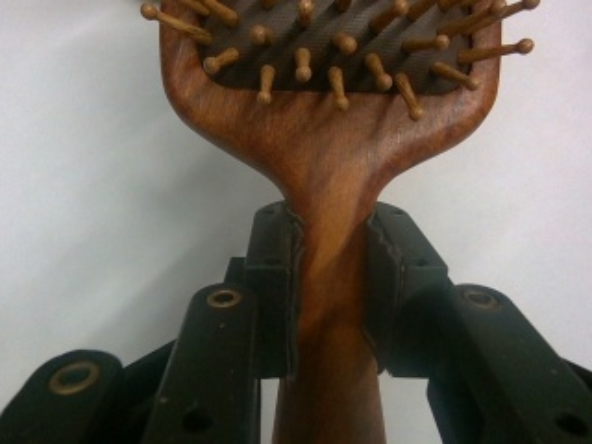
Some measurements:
<question>In this picture, how far from the camera is the hairbrush located at [328, 147]?</question>
<answer>About 8.5 cm from the camera.</answer>
<question>What's the depth of point [86, 145] in this frame?</question>
<answer>18.9 cm from the camera.</answer>
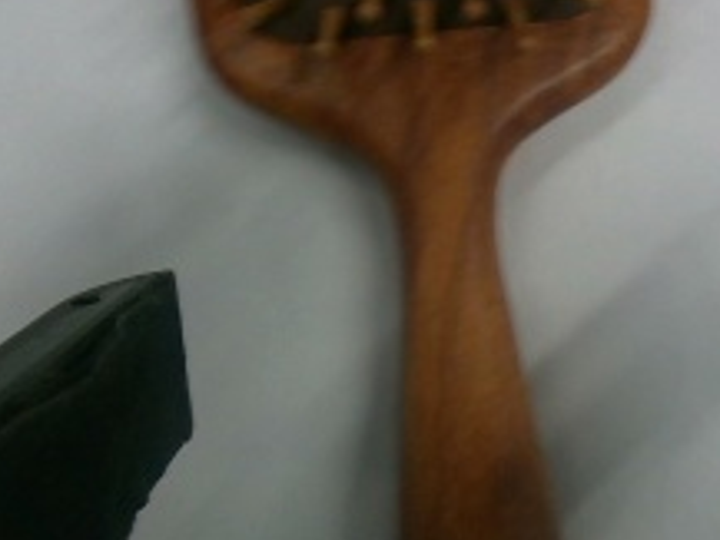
<question>In this picture, how far from the camera is the handle located at [472, 425]?</question>
<answer>About 11.9 cm from the camera.</answer>
<question>What's the depth of point [214, 468] in this frame?</question>
<answer>14.1 cm from the camera.</answer>
